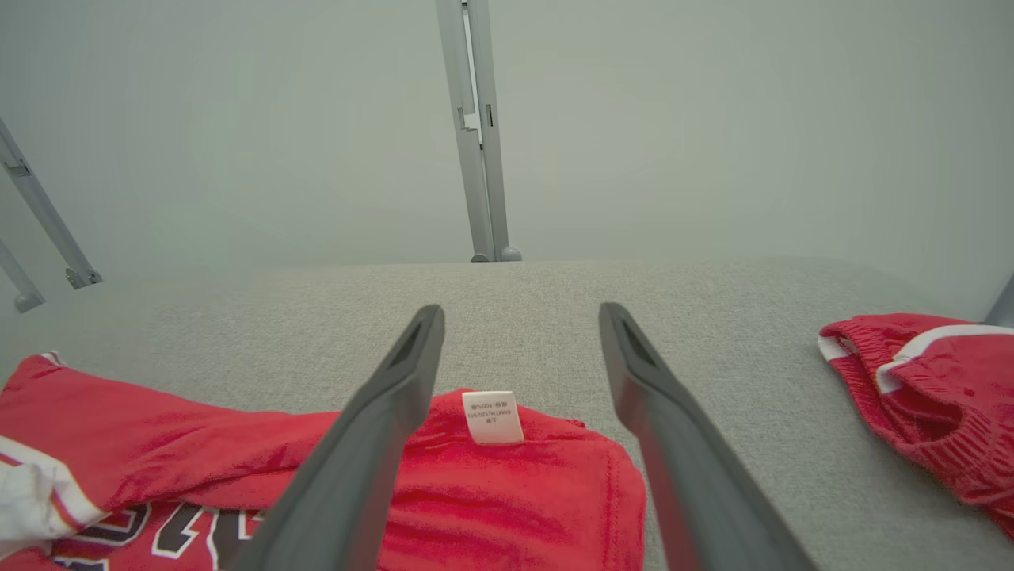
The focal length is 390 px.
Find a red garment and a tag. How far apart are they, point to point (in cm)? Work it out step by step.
Red garment: at (926, 388), depth: about 19.4 cm
Tag: at (492, 417), depth: about 19.5 cm
Gap across the image: about 22.7 cm
Depth gap = 19.5 - 19.4 = 0.1 cm
Distance = sqrt(gap across the image^2 + depth gap^2) = sqrt(22.7^2 + 0.1^2) = 22.7 cm
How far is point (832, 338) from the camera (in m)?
0.27
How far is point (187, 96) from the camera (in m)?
0.69
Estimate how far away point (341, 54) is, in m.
0.63
